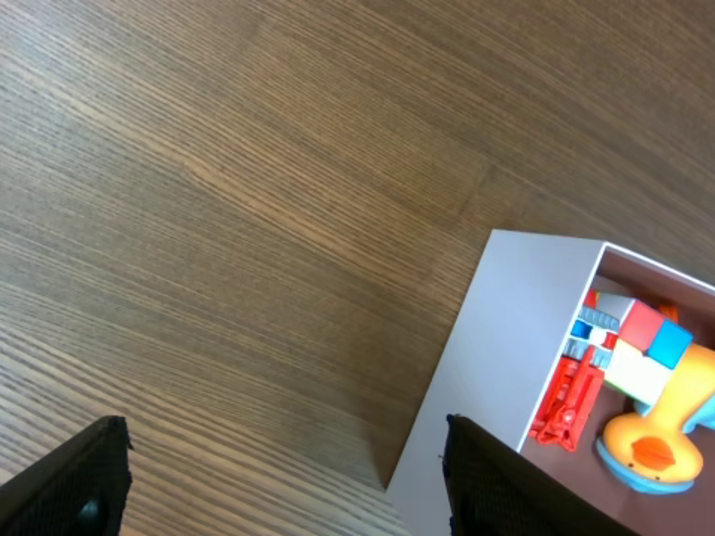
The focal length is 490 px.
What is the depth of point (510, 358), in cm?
25.4
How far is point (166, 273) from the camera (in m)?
0.28
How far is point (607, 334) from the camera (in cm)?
24.8
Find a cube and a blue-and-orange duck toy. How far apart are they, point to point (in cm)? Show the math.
Cube: at (674, 340), depth: about 28.2 cm
Blue-and-orange duck toy: at (648, 451), depth: about 30.8 cm
Difference across the image: about 7.6 cm
Depth difference = 30.8 - 28.2 = 2.6 cm
Straight-line distance = sqrt(difference across the image^2 + depth difference^2) = sqrt(7.6^2 + 2.6^2) = 8.0 cm
